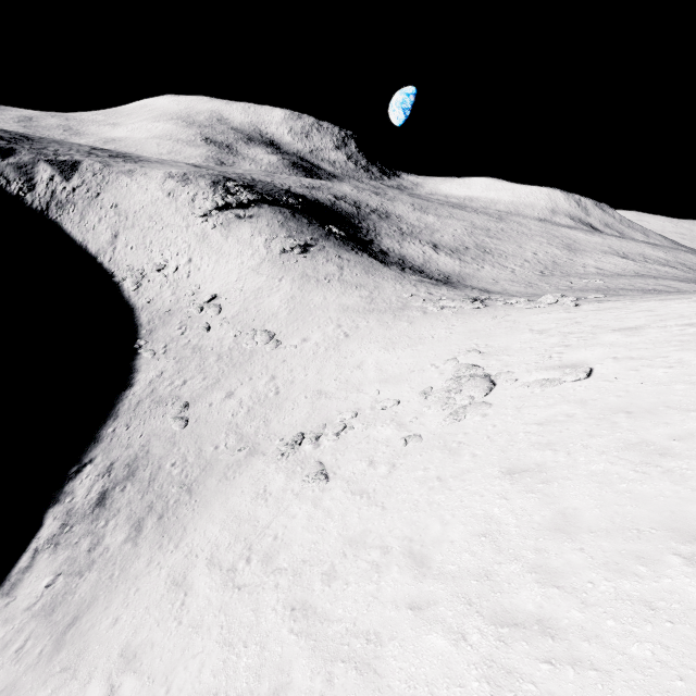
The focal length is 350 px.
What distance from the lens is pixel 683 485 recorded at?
6.86 metres

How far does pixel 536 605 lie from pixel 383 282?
36071mm

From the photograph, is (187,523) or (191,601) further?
(187,523)

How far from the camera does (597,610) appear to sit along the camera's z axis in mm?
5637

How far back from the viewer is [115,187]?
47.4 m

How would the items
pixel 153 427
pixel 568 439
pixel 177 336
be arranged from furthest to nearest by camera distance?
1. pixel 177 336
2. pixel 153 427
3. pixel 568 439

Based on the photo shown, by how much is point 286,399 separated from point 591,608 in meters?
19.0

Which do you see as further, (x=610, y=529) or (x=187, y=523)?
(x=187, y=523)

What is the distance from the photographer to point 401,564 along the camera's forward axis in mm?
8555

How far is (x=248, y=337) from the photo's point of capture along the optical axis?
32594 mm

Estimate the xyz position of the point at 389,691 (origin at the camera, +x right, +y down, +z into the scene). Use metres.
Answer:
(0.72, 5.91, 5.99)

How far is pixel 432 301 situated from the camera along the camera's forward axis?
3253cm

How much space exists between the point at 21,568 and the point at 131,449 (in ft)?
24.8

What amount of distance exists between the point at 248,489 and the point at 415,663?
34.8 ft

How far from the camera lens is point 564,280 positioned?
166 ft

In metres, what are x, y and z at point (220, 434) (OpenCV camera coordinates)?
(-7.67, 5.19, 20.89)

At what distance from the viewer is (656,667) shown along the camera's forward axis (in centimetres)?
468

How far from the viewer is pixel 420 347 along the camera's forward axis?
23.1m

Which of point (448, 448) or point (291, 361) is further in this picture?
point (291, 361)

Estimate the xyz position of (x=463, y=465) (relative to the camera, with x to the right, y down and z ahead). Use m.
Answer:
(3.64, 3.71, 10.93)

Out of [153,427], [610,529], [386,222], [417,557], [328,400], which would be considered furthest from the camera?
[386,222]

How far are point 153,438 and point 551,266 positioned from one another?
206ft

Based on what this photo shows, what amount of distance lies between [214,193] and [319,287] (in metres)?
25.6
